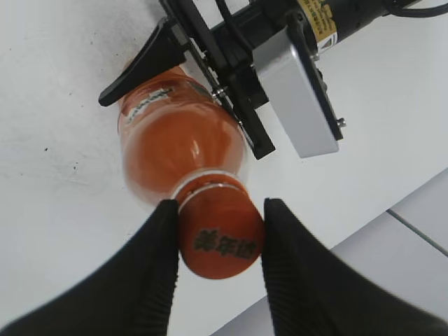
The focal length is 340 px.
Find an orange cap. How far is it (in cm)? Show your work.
Pixel: (221, 227)
Edges: (221, 184), (221, 278)
Span in the image = 278 - 184 = 94 px
Actual span ≈ 3.0 cm
Distance = focal length · actual span / span in the image = 340 · 3.0 / 94 = 10.9 cm
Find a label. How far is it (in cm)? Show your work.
Pixel: (319, 14)
Edges: (310, 26), (332, 17)
Span in the image = √((332 - 310)² + (26 - 17)²) = 24 px
Actual span ≈ 1.6 cm
Distance = focal length · actual span / span in the image = 340 · 1.6 / 24 = 22.7 cm
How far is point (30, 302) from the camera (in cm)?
37.2
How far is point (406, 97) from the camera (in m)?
0.456
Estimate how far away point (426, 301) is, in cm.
49.5
